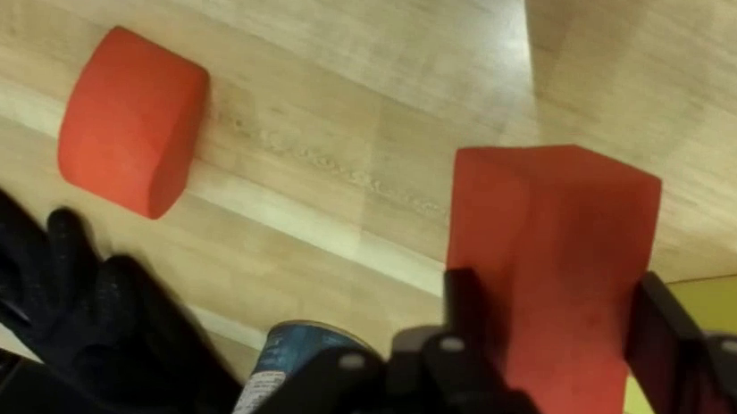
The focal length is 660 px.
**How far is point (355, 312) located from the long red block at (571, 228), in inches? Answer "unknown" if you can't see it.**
The actual distance between point (355, 312) and the long red block at (571, 228) is close to 9.0 inches.

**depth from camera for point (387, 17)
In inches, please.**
In camera coordinates, point (387, 17) has a depth of 8.4 inches.

